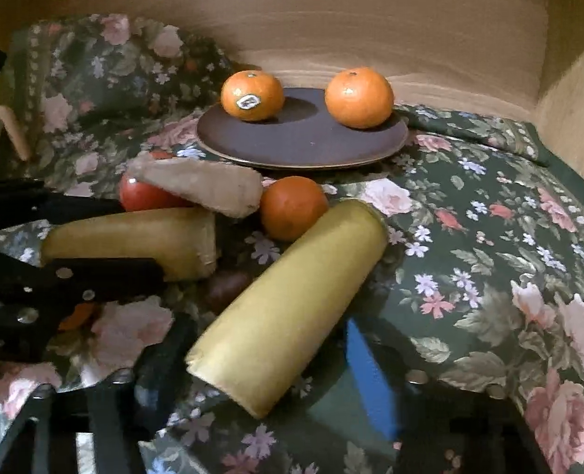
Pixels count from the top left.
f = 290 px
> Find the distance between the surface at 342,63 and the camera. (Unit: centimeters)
32.6 cm
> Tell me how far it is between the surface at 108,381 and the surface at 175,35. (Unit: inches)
14.4 in
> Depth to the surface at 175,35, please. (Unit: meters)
0.269 m
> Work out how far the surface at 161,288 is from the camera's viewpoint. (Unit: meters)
0.138 m
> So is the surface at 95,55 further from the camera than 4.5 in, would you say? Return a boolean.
true
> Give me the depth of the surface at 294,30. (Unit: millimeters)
304 mm
